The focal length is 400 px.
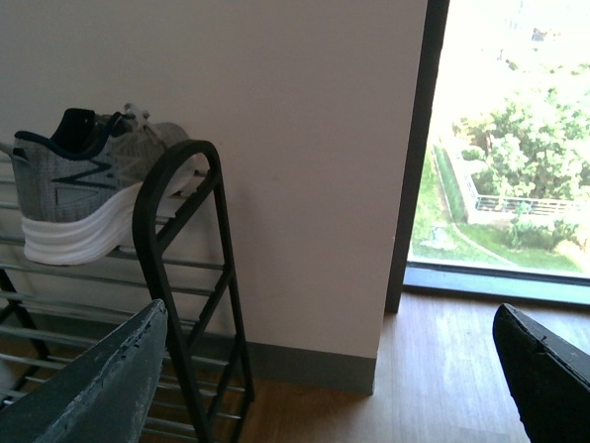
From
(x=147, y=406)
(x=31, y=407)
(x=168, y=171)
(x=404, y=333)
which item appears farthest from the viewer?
(x=404, y=333)

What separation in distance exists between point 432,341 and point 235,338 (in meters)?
0.492

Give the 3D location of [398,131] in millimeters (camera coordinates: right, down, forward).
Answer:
(135, -117, 513)

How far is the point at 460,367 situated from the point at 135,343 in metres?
0.935

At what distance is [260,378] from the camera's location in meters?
0.853

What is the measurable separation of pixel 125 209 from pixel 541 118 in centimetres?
86.8

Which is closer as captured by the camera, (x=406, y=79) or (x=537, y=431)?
(x=537, y=431)

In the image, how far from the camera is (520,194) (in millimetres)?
950

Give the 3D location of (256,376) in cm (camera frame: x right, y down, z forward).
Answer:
(-8.3, 33.6, 85.2)

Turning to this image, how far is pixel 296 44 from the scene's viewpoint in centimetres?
47.5

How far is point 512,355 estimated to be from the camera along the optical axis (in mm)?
90

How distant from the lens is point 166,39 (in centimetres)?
49.5

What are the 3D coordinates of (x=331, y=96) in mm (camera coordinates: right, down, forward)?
(46, -158, 501)

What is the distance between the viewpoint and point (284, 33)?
470mm

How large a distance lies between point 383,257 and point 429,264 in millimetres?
532

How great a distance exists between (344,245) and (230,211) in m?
0.184

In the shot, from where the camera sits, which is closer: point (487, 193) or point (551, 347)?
point (551, 347)

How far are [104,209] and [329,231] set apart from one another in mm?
331

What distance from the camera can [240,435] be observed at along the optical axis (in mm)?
743

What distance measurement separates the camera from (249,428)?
766 mm

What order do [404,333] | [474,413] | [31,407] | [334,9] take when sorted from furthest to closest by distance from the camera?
[404,333] → [474,413] → [334,9] → [31,407]

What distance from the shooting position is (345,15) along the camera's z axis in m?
0.450

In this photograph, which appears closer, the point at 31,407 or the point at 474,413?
the point at 31,407
